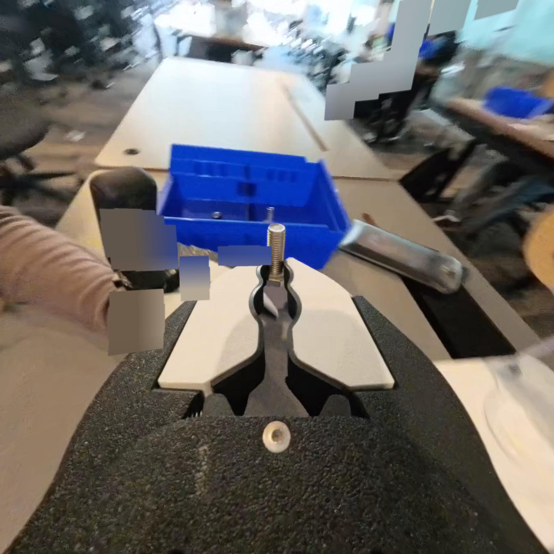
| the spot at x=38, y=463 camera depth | 20.7 centimetres |
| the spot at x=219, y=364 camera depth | 6.8 centimetres |
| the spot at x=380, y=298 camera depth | 37.9 centimetres |
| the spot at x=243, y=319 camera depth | 8.3 centimetres |
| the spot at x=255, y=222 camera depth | 30.0 centimetres |
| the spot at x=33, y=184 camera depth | 142.9 centimetres |
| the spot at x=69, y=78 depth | 303.2 centimetres |
